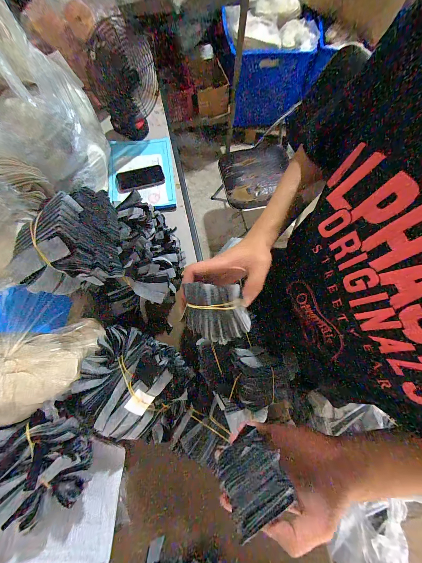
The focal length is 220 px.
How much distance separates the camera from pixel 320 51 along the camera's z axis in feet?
4.451

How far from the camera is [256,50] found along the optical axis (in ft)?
3.994

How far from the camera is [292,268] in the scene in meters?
0.310

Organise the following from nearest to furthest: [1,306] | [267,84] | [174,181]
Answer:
[1,306] → [174,181] → [267,84]

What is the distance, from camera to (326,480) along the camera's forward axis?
0.232m

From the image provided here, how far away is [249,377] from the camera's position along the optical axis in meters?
0.350

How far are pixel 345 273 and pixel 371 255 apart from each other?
1.39 inches

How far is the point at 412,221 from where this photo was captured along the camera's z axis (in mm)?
179

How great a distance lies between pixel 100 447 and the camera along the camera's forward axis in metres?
0.494

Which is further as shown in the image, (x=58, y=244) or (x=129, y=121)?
(x=129, y=121)

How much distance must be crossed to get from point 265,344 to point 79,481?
43.5 cm

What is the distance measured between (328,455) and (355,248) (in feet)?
0.748

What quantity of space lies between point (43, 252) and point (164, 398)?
0.337 m

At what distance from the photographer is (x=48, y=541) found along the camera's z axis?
0.446 metres

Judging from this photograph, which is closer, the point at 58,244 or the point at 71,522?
the point at 58,244

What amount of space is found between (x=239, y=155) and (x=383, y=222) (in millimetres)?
1240

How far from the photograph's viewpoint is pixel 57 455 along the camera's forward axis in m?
0.405

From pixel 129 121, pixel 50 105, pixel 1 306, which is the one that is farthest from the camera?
pixel 129 121

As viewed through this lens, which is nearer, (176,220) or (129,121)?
(176,220)

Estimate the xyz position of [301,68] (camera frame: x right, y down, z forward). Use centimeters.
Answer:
(55.4, -130.7, 136.2)

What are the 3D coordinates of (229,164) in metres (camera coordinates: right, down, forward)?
(0.102, -0.626, 1.194)

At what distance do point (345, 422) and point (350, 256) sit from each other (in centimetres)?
19.4

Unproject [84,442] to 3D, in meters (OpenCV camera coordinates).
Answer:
(-0.241, 0.308, 0.425)
